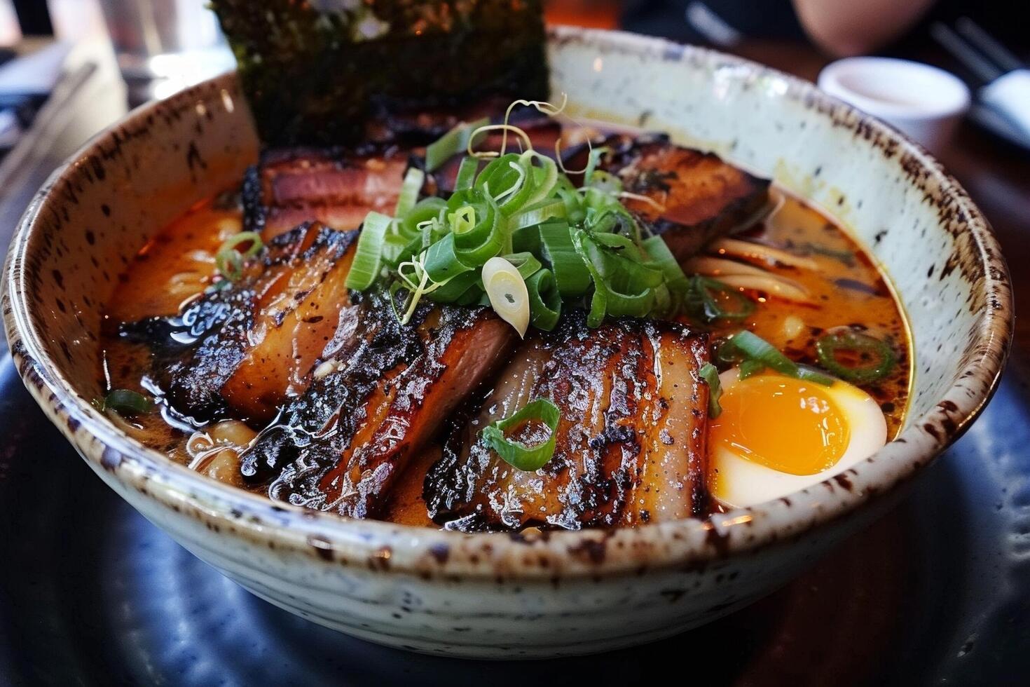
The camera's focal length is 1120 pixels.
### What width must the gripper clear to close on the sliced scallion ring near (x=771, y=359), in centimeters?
1.0 centimetres.

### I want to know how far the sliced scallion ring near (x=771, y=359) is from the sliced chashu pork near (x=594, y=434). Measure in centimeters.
5.8 centimetres.

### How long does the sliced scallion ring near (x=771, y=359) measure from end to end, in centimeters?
2.6 centimetres.

